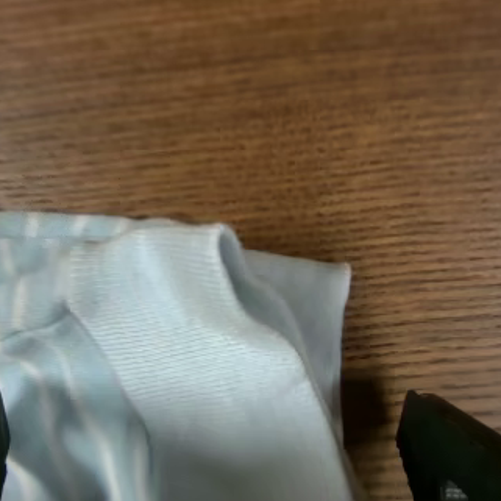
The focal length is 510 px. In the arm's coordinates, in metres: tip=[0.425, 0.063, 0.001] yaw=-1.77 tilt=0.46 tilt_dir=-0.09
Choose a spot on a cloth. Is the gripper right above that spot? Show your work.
Cloth: pixel (149, 334)
Going straight down, the gripper lands at: (215, 410)
Gap right in the picture ≈ -0.014 m
Gap up in the picture ≈ 0.014 m
Picture right, in the arm's axes = (cos(yaw), sin(yaw)) = (cos(-1.77), sin(-1.77)) = (-0.198, -0.980)
Picture up, in the arm's axes = (-sin(yaw), cos(yaw)) = (0.980, -0.198)
Move = gap right × picture right + gap up × picture up = -0.014 × (-0.198, -0.980) + 0.014 × (0.980, -0.198) = (0.016, 0.011) m
Goal = tip + move = (0.425, 0.063) + (0.016, 0.011) = (0.441, 0.074) m
Distance to move = √(0.016² + 0.011²) = 0.019 m
Lined up (within 0.02 m)? 0.019 < 0.02, so yes
